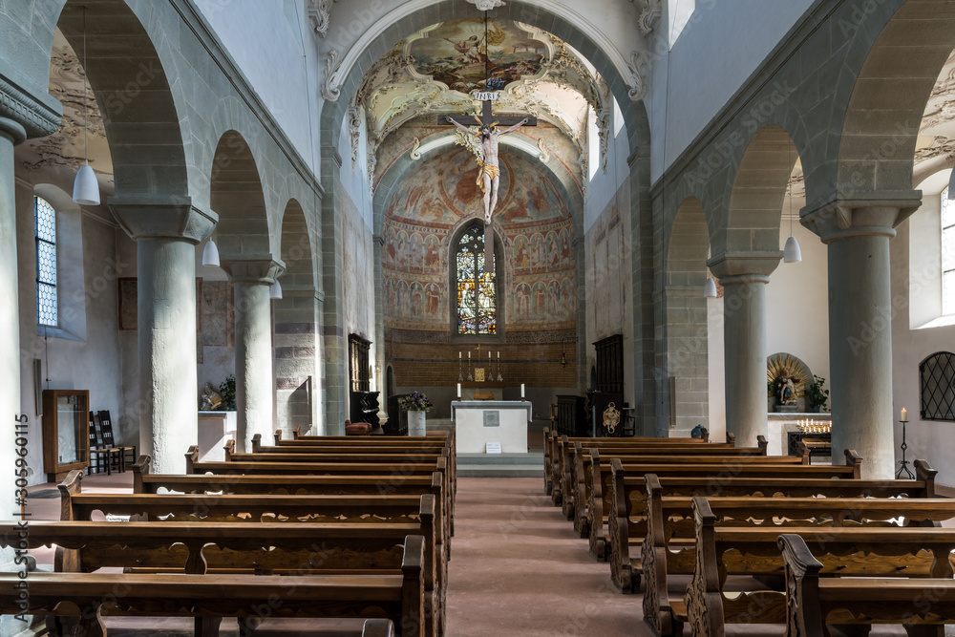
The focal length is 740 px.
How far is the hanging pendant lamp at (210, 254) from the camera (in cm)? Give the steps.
Opposite edges: (210, 237), (208, 266)
True size ≈ 32.1 cm
Size in the image = √((210 − 208)² + (266 − 237)²) = 29 px
Depth = focal length × true size / size in the image = 740 × 32.1 / 29 = 819.1 cm
